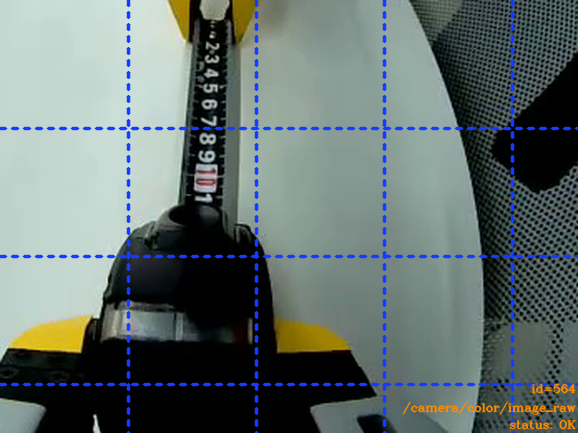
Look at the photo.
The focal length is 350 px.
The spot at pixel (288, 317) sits 173 mm from the camera.
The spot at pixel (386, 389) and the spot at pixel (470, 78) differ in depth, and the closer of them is the spot at pixel (386, 389).
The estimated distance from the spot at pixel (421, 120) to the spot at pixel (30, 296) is 255 mm.
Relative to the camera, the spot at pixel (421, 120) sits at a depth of 221 mm.
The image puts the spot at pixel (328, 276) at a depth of 181 mm.
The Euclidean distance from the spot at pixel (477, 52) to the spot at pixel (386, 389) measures 244 mm.
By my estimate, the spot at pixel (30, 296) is 139 mm from the camera.
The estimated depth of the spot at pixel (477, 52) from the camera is 232 mm.
